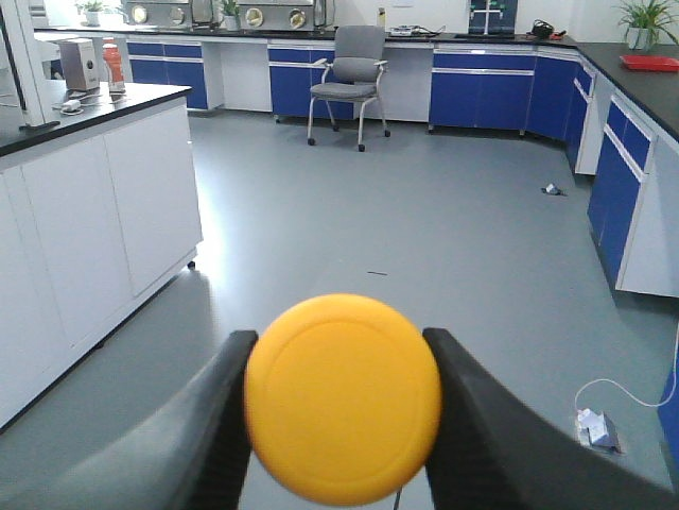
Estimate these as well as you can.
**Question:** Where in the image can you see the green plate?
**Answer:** No green plate in this image.

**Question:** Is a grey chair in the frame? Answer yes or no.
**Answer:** Yes.

